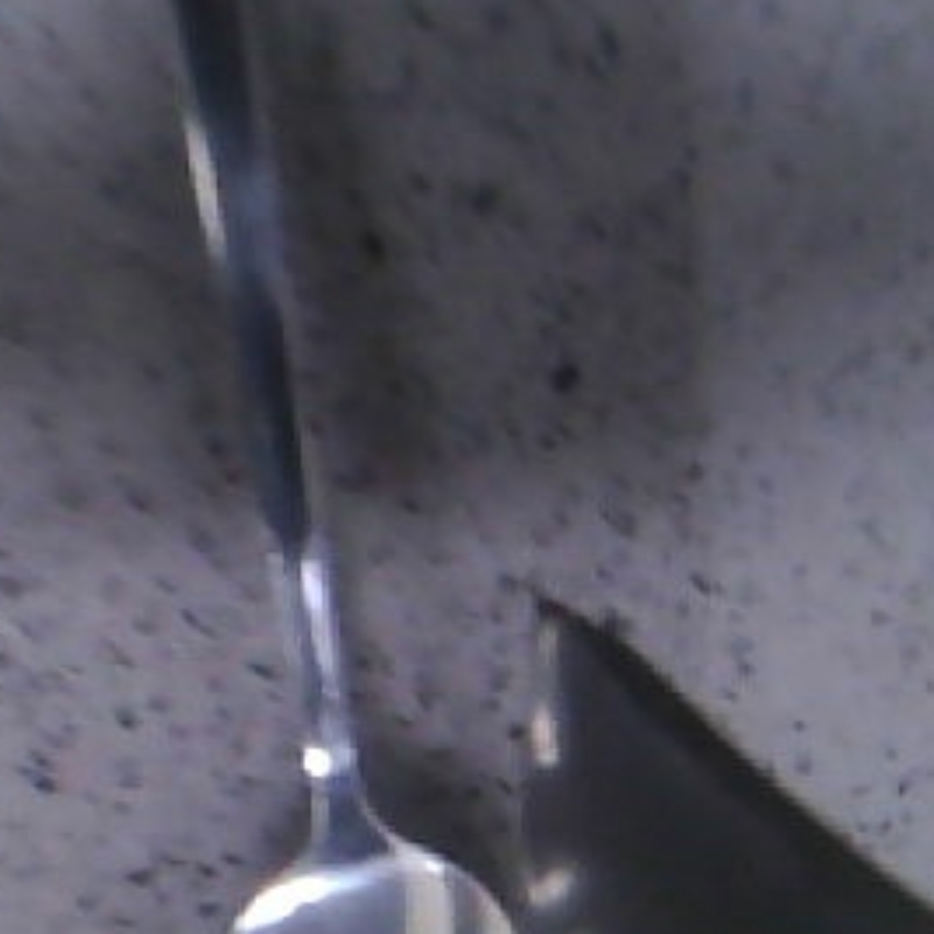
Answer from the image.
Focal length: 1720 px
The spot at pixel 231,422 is 0.000 m above the counter.
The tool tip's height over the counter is 0.069 m.
